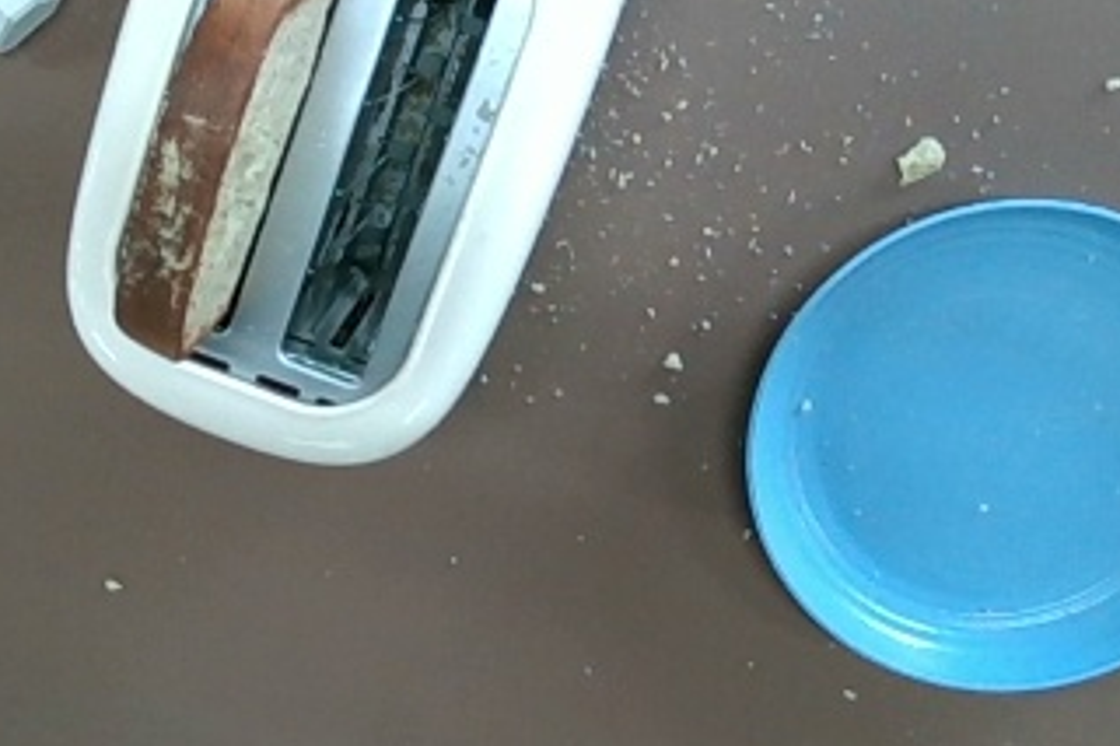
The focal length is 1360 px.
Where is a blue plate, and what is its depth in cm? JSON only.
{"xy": [1020, 429], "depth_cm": 53.1}
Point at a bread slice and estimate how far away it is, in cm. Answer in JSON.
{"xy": [236, 96], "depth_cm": 30.5}
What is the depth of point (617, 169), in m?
0.53
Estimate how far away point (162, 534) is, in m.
0.59
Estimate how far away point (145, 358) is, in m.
0.40
